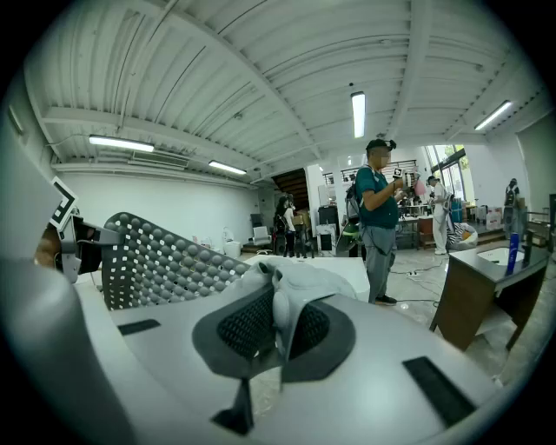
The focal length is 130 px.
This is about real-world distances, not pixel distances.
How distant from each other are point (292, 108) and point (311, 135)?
0.996 m

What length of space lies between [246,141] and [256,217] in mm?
3465

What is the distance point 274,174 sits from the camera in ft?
14.102

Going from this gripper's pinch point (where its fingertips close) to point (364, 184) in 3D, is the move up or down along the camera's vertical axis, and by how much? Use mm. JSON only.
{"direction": "up", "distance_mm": 358}

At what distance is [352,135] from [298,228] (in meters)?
2.882

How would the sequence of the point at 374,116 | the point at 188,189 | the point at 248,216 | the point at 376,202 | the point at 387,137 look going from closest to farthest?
the point at 376,202 → the point at 374,116 → the point at 387,137 → the point at 188,189 → the point at 248,216

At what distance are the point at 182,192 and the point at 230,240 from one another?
2.161m

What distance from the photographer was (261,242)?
159.07 inches

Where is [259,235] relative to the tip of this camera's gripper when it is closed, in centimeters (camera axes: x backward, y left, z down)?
(-410.7, 56.7, 43.2)

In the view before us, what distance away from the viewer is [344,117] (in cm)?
194.7

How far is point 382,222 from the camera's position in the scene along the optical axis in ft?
3.172

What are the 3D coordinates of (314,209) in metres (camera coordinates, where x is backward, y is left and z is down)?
(-4.060, -1.182, -0.358)

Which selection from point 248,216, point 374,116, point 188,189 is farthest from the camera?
point 248,216

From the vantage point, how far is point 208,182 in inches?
151.16

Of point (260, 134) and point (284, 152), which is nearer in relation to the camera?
point (260, 134)

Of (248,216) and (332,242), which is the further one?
(248,216)

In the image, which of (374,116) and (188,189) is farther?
(188,189)

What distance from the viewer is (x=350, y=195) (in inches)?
49.24

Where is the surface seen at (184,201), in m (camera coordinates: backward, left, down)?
(-3.223, 2.602, -0.537)

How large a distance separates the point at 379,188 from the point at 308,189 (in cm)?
312.3

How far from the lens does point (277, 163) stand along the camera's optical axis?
408.0 cm

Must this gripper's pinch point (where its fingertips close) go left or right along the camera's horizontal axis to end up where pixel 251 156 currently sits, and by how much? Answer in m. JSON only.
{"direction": "left", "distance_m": 0.694}

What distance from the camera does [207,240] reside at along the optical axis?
342.6 cm

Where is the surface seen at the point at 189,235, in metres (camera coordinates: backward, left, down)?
(-3.306, 2.475, 0.423)

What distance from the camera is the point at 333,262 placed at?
137.6cm

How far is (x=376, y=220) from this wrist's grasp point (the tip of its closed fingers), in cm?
125.5

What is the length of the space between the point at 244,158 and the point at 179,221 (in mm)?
2444
